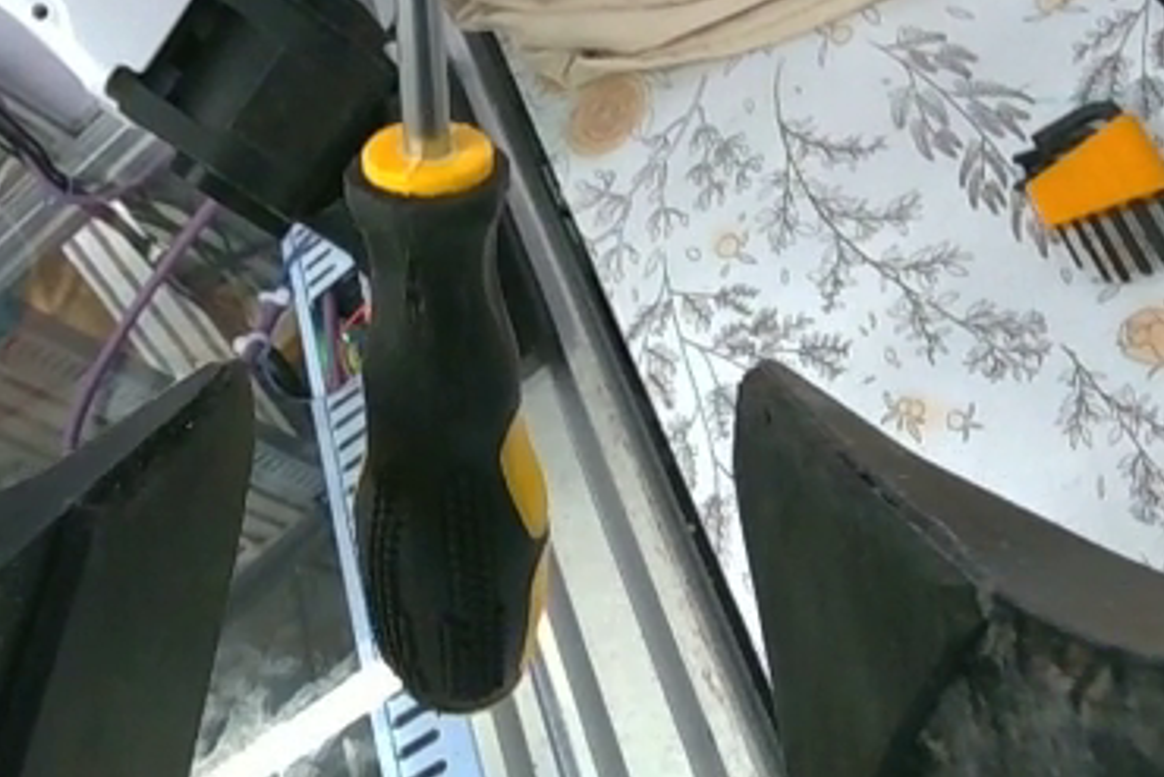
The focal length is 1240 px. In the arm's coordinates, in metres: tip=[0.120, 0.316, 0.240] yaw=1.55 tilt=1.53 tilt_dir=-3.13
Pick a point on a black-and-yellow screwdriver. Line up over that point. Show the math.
Black-and-yellow screwdriver: at (454, 492)
Where the gripper would land: (1075, 774)
Gap right in the image ≈ -0.006 m
Gap up in the image ≈ -0.012 m (measured in the arm's xy plane; from this camera angle, the point appears above the landing spot)
Image right, in the arm's axes = (cos(yaw), sin(yaw)) = (cos(1.55), sin(1.55)) = (0.021, 1.000)
Image up, in the arm's axes = (-sin(yaw), cos(yaw)) = (-1.000, 0.021)
Move = gap right × image right + gap up × image up = -0.006 × (0.021, 1.000) + (-0.012) × (-1.000, 0.021) = (0.012, -0.006) m
New position = tip + move = (0.120, 0.316) + (0.012, -0.006) = (0.132, 0.310) m
Distance to move = √(0.012² + (-0.006)²) = 0.013 m
Lined up before the move (within 0.02 m)? 0.013 < 0.02, so yes
